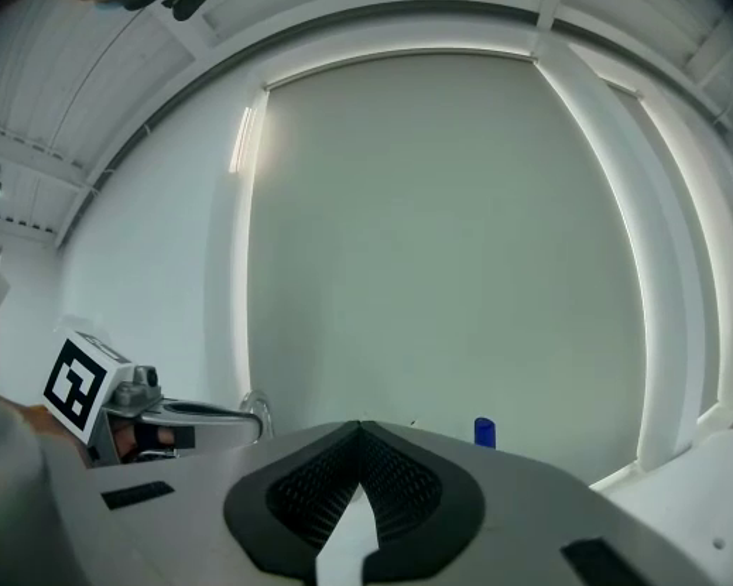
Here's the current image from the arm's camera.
So how far away from us is point column 456, row 223 in this picture (mm)?
~606mm.
Check which of point column 500, row 291 and point column 288, row 201 is farther from the camera.
Point column 288, row 201.
How far does the camera sit from point column 538, row 376 (mm)?
~492mm.
What's the spatial distance between point column 456, row 223 and point column 288, row 201 (mm)?
~562mm.
If you measured straight from point column 509, row 318 to point column 237, row 285 with a ruler, what would you get (mm)?
~849mm.
Determine the distance from point column 500, row 291 to point column 295, row 381. (in mm)
~661mm.
